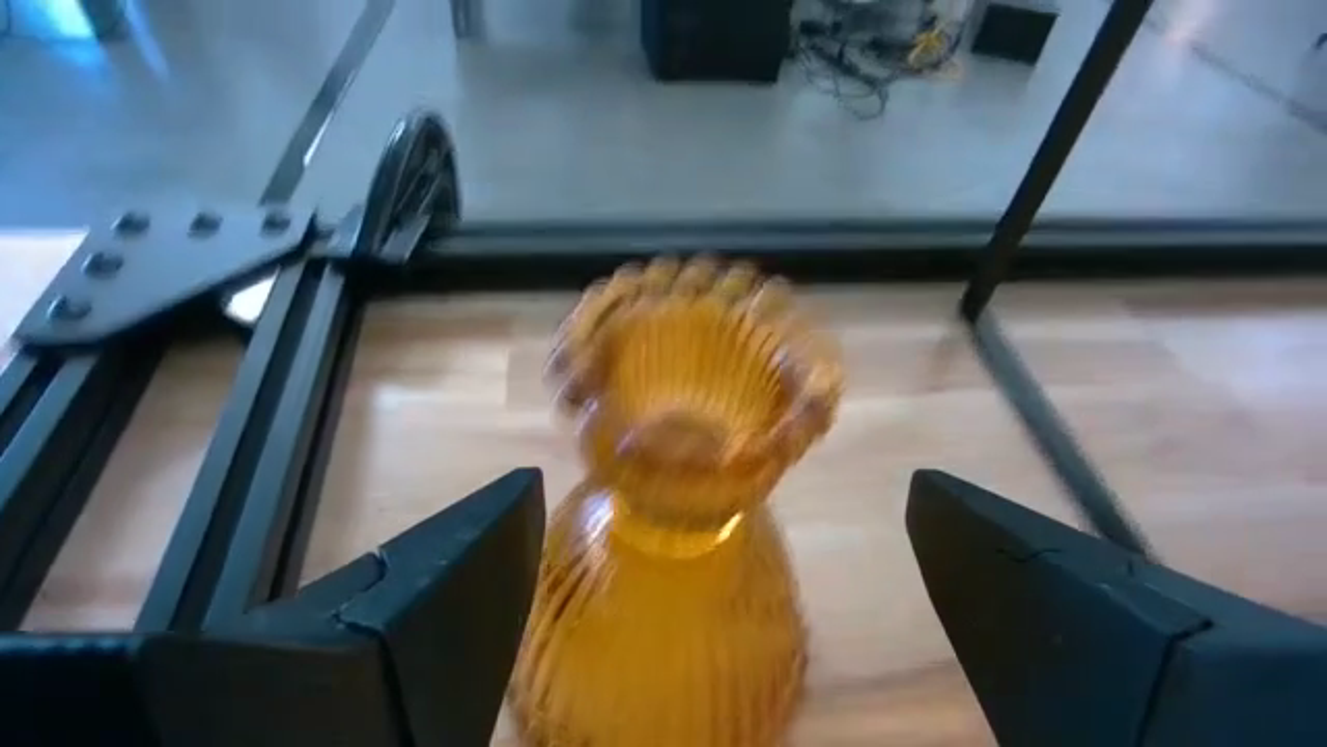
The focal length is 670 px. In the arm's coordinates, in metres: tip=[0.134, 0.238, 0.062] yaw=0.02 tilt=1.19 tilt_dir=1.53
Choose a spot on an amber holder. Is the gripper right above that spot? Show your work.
Amber holder: at (674, 499)
Spot straight below the gripper: (731, 496)
Error right in the picture ≈ -0.011 m
Error up in the picture ≈ -0.017 m
Picture right, in the arm's axes = (cos(yaw), sin(yaw)) = (cos(0.02), sin(0.02)) = (1.000, 0.020)
Picture up, in the arm's axes = (-sin(yaw), cos(yaw)) = (-0.020, 1.000)
Move = error right * picture right + error up * picture up = -0.011 * (1.000, 0.020) + (-0.017) * (-0.020, 1.000) = (-0.011, -0.017) m
Target = tip + move = (0.134, 0.238) + (-0.011, -0.017) = (0.123, 0.221) m
Distance to move = sqrt((-0.011)^2 + (-0.017)^2) = 0.02025 m
Lined up (within 0.02 m)? 0.02025 >= 0.02, so no
